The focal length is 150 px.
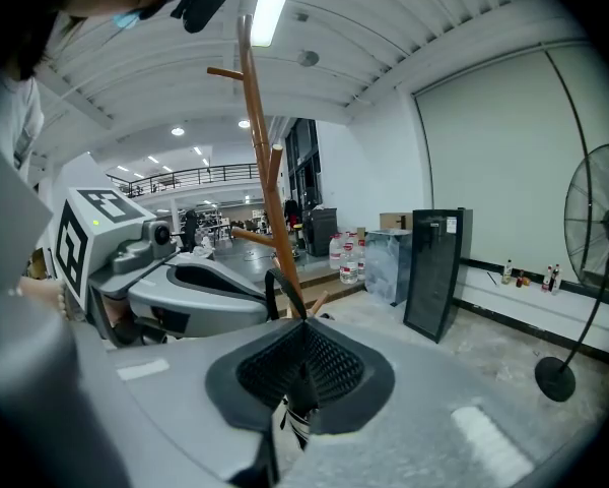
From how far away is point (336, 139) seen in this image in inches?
102.36

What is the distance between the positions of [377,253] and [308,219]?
1.398 m

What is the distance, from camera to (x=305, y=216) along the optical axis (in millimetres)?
2783

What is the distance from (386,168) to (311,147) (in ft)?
9.932

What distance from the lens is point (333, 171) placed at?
2.911 meters

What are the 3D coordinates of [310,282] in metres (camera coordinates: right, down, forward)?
(0.073, 0.500, 1.981)

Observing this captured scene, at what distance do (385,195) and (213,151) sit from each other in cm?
631.7

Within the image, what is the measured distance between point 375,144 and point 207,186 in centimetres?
597.3

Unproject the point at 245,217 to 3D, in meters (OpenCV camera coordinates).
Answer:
(-2.534, -1.151, 6.281)

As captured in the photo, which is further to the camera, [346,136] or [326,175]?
[326,175]

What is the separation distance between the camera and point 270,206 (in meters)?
0.290

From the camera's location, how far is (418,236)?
995 mm

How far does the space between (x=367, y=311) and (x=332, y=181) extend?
2.532 metres

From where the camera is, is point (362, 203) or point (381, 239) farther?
point (362, 203)

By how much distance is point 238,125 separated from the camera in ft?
15.343

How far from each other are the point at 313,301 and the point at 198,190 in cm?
618.6

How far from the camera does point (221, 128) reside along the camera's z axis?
14.738 ft

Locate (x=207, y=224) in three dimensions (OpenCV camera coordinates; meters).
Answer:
(-4.013, -0.822, 5.747)

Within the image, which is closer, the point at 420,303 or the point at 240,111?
the point at 420,303

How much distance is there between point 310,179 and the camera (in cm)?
455.4

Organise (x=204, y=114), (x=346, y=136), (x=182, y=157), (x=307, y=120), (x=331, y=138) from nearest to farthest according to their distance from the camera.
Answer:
(x=204, y=114) < (x=346, y=136) < (x=331, y=138) < (x=307, y=120) < (x=182, y=157)

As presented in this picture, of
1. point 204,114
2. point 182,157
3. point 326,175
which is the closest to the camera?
point 204,114

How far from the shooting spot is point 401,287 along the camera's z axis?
1.441 meters
